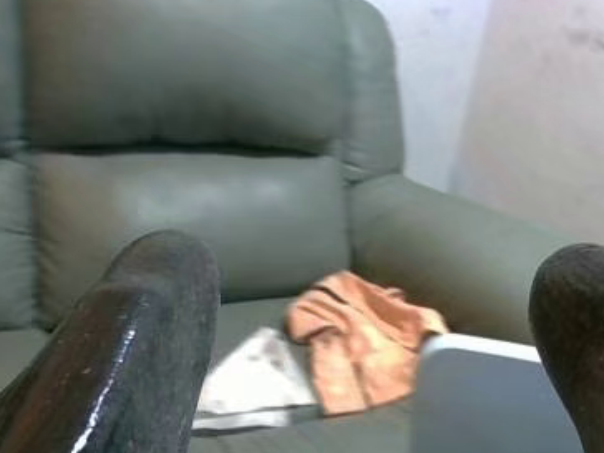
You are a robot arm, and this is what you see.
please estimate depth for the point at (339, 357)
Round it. 36 inches
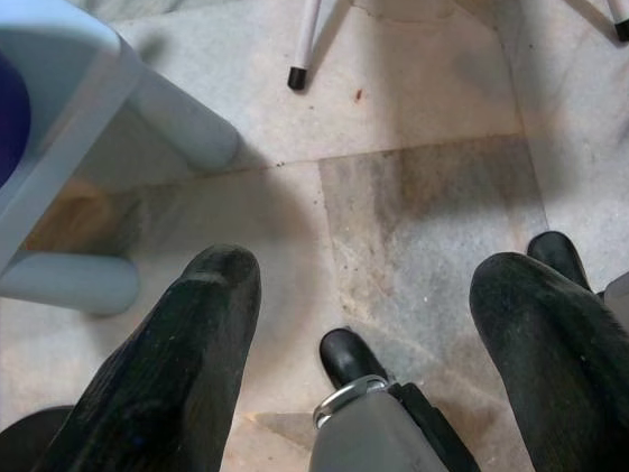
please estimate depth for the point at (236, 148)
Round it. 27 inches
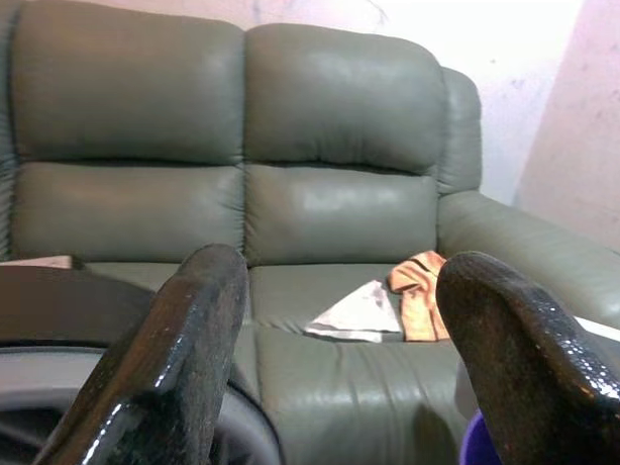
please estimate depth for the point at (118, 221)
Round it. 36 inches
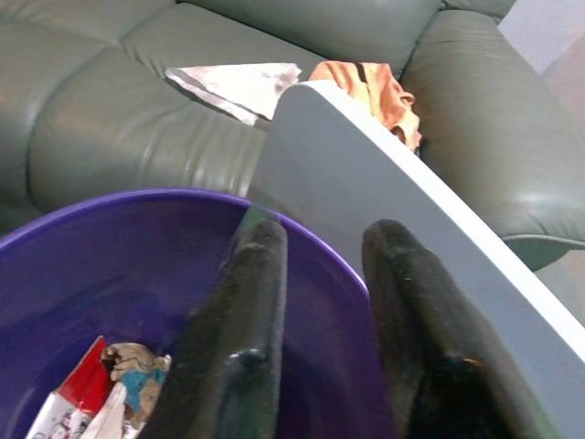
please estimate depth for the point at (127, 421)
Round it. 14 inches
